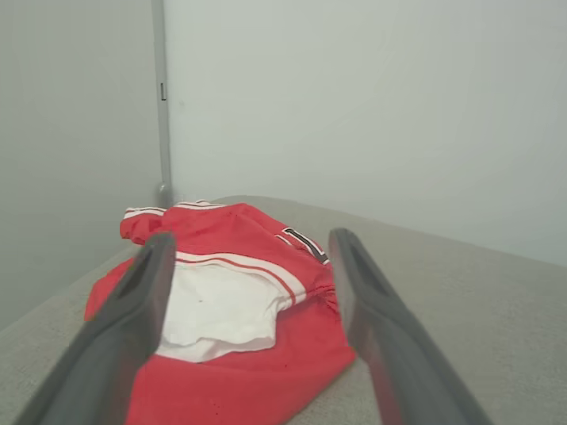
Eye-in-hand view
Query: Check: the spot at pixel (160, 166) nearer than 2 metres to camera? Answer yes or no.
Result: Yes
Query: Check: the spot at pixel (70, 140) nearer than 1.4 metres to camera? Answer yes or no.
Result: Yes
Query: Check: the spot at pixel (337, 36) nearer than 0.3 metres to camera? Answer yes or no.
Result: No
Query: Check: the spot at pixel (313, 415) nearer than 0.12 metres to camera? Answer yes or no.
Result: No
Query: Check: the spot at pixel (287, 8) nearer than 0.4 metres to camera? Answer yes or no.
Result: No
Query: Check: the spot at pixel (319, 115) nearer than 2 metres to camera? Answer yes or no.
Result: Yes
